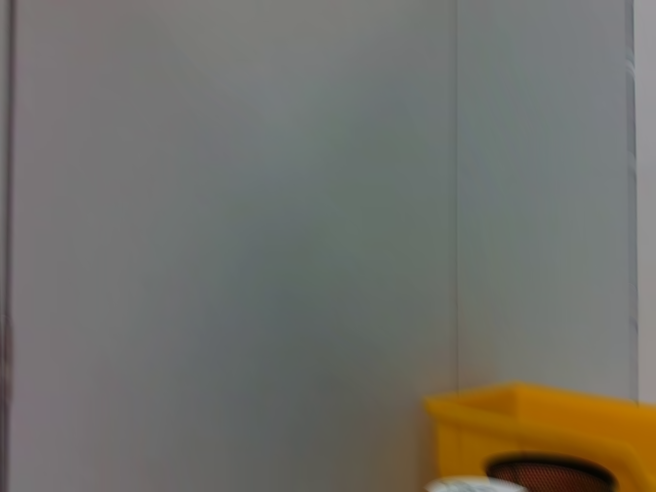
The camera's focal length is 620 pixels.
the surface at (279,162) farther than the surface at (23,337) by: 120 mm
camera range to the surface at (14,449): 348 mm
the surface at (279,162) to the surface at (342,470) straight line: 252 mm
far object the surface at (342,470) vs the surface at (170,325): The surface at (342,470)
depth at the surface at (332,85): 509 mm
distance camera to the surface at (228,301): 439 mm
